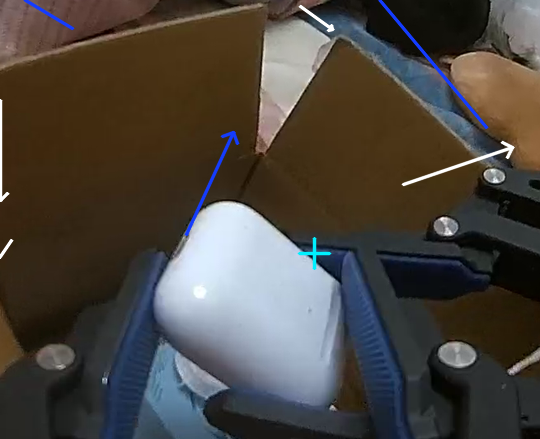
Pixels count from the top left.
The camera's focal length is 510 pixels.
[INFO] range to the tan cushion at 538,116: 0.441 m
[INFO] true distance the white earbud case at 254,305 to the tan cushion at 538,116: 0.445 m
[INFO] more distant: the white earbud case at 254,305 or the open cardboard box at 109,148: The open cardboard box
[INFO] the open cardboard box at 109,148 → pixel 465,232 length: 0.121 m
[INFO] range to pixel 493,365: 0.080 m
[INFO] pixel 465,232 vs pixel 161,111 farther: Pixel 161,111
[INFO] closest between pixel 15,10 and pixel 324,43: Pixel 15,10
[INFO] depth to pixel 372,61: 0.182 m
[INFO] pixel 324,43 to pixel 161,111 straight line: 0.369 m
